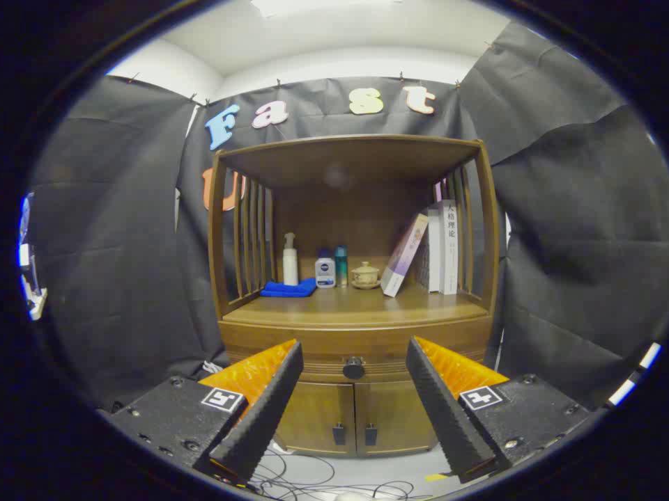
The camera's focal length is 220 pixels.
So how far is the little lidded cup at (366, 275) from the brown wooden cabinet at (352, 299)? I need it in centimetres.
I'd say 12.2 cm.
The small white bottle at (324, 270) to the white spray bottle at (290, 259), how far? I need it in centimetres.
It comes to 11.0 cm.
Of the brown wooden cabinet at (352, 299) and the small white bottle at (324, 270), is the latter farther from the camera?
Yes.
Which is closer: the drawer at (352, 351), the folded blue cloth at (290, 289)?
Going with the drawer.
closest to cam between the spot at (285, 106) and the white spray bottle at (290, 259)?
The white spray bottle at (290, 259) sits closer.
